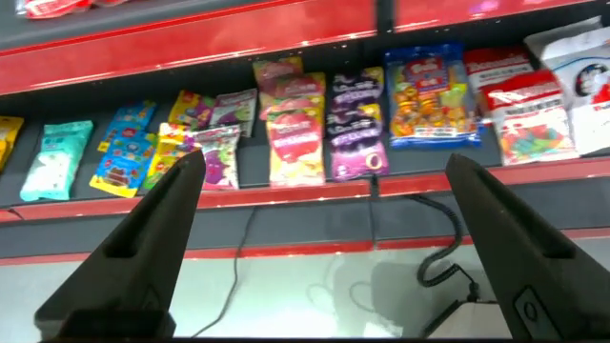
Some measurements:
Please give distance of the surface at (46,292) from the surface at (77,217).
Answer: Approx. 29.4 centimeters
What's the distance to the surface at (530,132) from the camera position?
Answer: Approx. 56.9 centimeters
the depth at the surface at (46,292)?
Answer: Approx. 117.3 centimeters
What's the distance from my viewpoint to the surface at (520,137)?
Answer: Approx. 57.3 centimeters
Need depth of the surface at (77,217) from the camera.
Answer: Approx. 119.5 centimeters
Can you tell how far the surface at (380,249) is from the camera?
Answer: Approx. 98.0 centimeters
